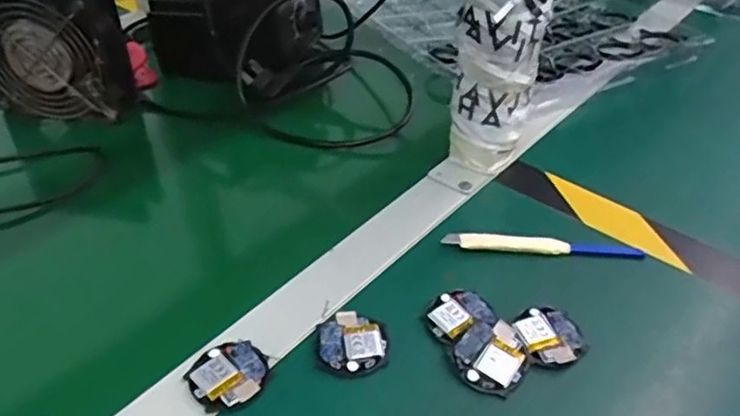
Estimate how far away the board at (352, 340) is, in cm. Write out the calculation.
Edge pixels: (315, 345), (388, 345)
Actual size ≈ 4.3 cm
Size in pixels = 388 − 315 = 73 px
Focal length ≈ 630 px
Depth = focal length × actual size / size in pixels = 630 × 4.3 / 73 = 37.1 cm
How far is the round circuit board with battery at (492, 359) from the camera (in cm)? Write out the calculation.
Edge pixels: (463, 332), (517, 386)
Actual size ≈ 4.4 cm
Size in pixels = √((517 − 463)² + (386 − 332)²) = 76 px
Depth = focal length × actual size / size in pixels = 630 × 4.4 / 76 = 36.5 cm
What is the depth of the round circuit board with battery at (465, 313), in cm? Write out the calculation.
Edge pixels: (426, 326), (487, 302)
Actual size ≈ 4.1 cm
Size in pixels = √((487 − 426)² + (326 − 302)²) = 66 px
Depth = focal length × actual size / size in pixels = 630 × 4.1 / 66 = 39.1 cm
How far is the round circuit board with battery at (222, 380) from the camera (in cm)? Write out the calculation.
Edge pixels: (199, 402), (259, 349)
Actual size ≈ 4.6 cm
Size in pixels = √((259 − 199)² + (402 − 349)²) = 80 px
Depth = focal length × actual size / size in pixels = 630 × 4.6 / 80 = 36.2 cm
